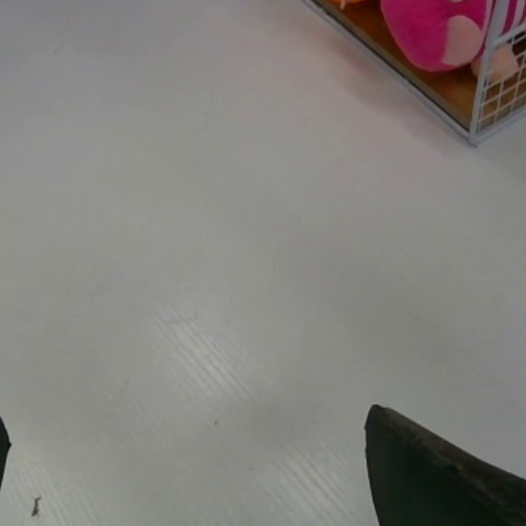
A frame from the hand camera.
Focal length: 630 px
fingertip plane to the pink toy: 306 millimeters.
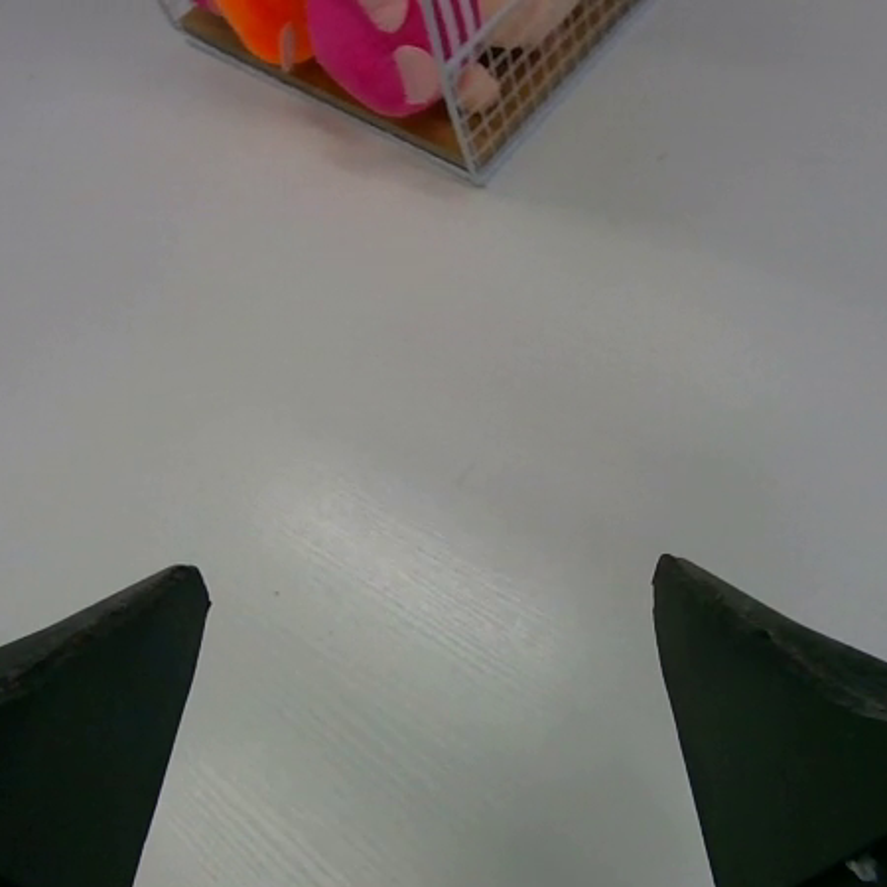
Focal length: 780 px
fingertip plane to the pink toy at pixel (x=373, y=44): 337 millimeters.
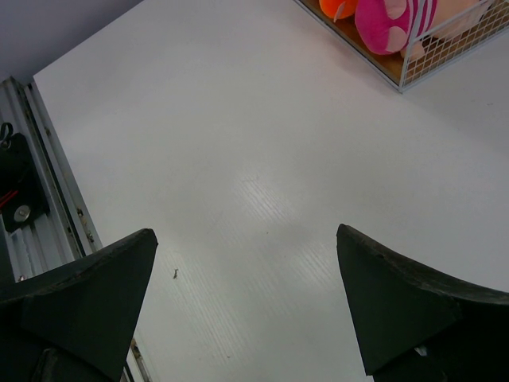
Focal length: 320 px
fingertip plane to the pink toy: 300 millimeters.
